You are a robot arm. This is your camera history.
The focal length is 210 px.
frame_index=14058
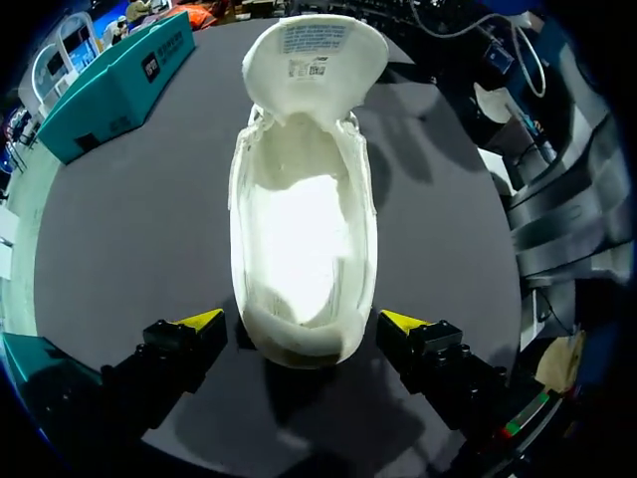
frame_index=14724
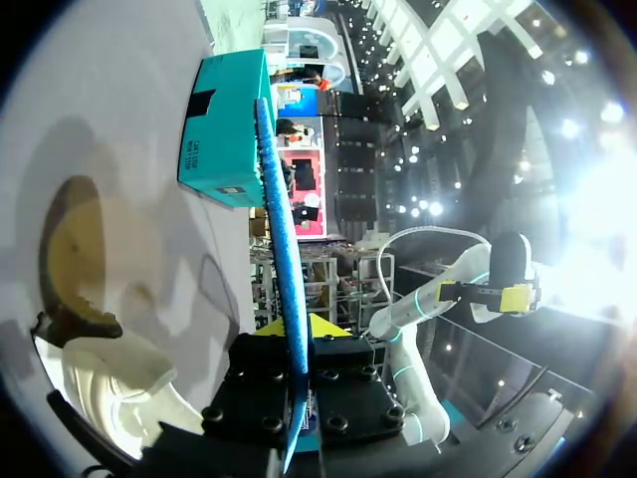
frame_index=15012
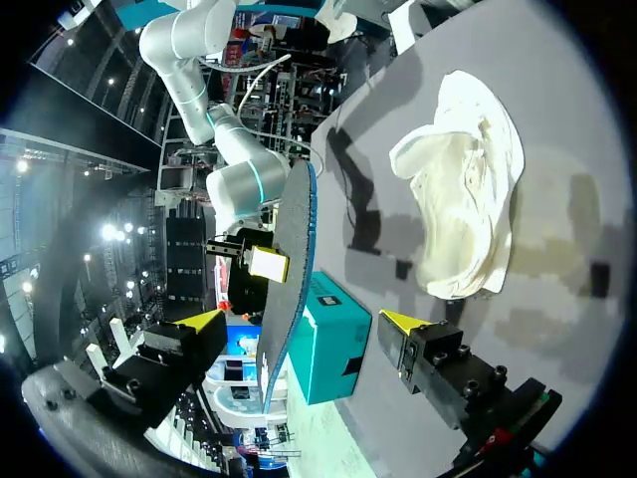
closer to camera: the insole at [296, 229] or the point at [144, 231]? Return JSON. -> {"estimate": "insole at [296, 229]"}
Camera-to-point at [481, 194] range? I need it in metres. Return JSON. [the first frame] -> {"estimate_m": 0.247}
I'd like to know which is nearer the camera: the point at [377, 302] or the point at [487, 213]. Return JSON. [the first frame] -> {"estimate": "point at [377, 302]"}
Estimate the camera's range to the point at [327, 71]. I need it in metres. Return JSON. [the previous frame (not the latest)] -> {"estimate_m": 4.896}
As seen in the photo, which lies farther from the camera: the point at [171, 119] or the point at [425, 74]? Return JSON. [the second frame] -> {"estimate": "point at [425, 74]"}
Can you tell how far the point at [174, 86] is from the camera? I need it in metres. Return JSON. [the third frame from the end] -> {"estimate_m": 0.269}
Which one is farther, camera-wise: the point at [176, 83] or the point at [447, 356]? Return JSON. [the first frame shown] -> {"estimate": "point at [176, 83]"}
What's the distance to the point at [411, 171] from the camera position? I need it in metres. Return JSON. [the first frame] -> {"estimate_m": 0.241}
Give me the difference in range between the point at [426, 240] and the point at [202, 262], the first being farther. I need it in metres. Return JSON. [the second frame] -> {"estimate_m": 4.968}
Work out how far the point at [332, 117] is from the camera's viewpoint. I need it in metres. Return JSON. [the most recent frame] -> {"estimate_m": 0.716}
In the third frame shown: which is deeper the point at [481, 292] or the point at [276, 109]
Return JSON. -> {"estimate": "point at [276, 109]"}
